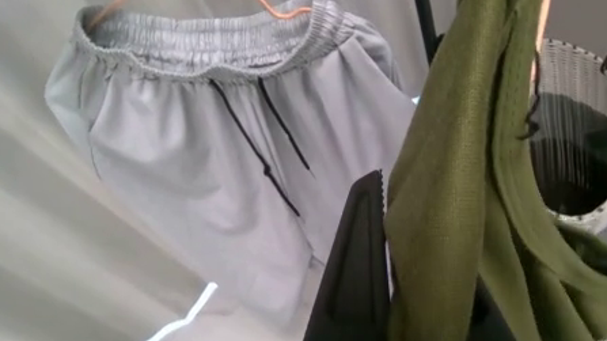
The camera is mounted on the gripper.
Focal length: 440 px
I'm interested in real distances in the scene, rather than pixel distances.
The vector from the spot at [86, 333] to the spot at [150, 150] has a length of 1.0 metres.
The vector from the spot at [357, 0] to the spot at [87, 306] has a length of 1.2 metres.
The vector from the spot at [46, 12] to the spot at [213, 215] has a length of 0.6 metres.
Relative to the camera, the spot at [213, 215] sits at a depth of 0.7 metres.
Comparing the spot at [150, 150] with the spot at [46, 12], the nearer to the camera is the spot at [150, 150].
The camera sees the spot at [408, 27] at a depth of 1.5 metres.
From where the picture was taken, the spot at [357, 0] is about 1.3 metres away.
